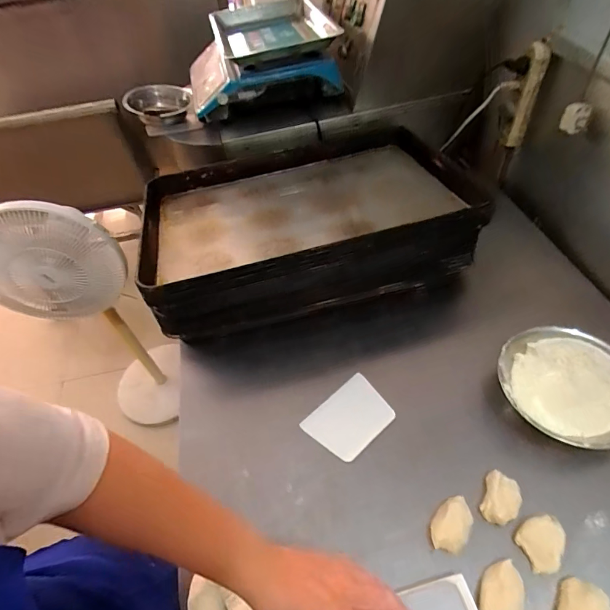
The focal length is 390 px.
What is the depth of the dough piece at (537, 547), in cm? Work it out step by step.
Endpoints: (539, 515), (539, 574)
Physical size ≈ 7.1 cm
Size in the image = 574 − 515 = 59 px
Distance from the camera = focal length × physical size / size in the image = 390 × 7.1 / 59 = 46.9 cm
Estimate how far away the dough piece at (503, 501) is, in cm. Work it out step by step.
Endpoints: (498, 470), (498, 525)
Physical size ≈ 7.1 cm
Size in the image = 525 − 470 = 55 px
Distance from the camera = focal length × physical size / size in the image = 390 × 7.1 / 55 = 50.3 cm
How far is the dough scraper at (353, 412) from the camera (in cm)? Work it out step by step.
Endpoints: (322, 446), (379, 393)
Physical size ≈ 12.1 cm
Size in the image = √((379 − 322)² + (446 − 393)²) = 78 px
Distance from the camera = focal length × physical size / size in the image = 390 × 12.1 / 78 = 60.5 cm
